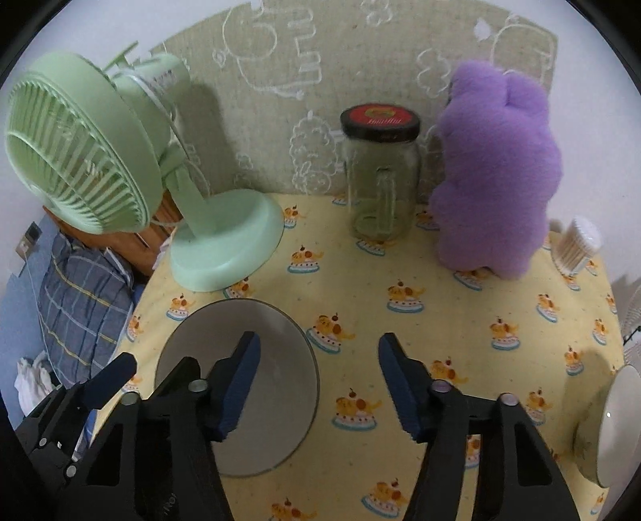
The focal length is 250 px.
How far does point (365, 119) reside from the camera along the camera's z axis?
6.82 inches

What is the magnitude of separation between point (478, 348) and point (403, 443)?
0.363ft

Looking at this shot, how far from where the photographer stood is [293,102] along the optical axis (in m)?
0.236

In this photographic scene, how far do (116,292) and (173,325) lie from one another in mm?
606

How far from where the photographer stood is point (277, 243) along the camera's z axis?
0.958 ft

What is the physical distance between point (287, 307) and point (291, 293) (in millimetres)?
16

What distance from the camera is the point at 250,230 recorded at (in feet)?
0.944

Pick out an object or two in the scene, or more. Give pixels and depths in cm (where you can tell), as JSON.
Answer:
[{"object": "red lid", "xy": [380, 123], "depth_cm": 16.7}, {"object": "green desk fan", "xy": [120, 168], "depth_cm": 10.2}, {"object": "white bowl", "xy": [613, 421]}, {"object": "purple plush", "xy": [496, 172], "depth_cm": 15.4}, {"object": "cotton-swab pot", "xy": [577, 248]}]

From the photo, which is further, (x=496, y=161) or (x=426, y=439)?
(x=496, y=161)

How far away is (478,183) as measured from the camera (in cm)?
17.2

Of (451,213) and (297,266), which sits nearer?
(451,213)

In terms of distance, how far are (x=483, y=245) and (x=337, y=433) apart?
211 millimetres

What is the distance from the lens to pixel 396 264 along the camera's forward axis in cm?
25.4

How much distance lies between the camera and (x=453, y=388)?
71 millimetres

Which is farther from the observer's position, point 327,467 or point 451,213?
point 451,213

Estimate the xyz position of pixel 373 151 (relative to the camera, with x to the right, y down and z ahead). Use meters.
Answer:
(0.044, -0.100, 0.180)

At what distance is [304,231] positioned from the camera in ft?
0.978

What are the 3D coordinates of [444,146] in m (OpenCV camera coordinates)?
(0.120, -0.123, 0.191)
